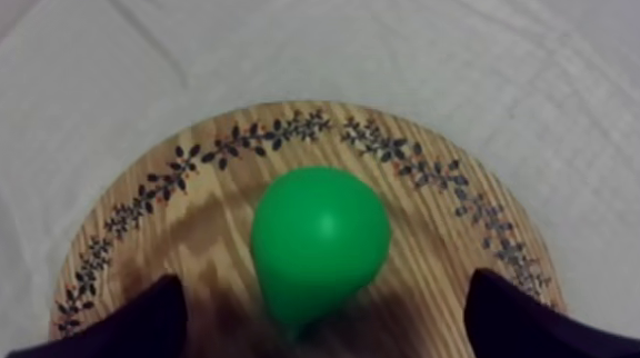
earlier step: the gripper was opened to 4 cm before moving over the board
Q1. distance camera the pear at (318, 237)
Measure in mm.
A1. 199 mm

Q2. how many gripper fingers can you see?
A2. two gripper fingers

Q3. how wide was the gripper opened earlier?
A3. it was opened to 4 cm.

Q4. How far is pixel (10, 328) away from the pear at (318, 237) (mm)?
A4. 264 mm

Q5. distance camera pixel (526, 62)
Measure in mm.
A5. 280 mm

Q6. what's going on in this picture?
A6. a smooth green pear-shaped object sits on a round wooden board with a leafy border, on a white cloth-like surface, with two dark gripper fingers at the bottom edges.

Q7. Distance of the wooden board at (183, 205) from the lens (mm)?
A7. 261 mm

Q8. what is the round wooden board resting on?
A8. the board is on a white, slightly wrinkled surface that looks like cloth.

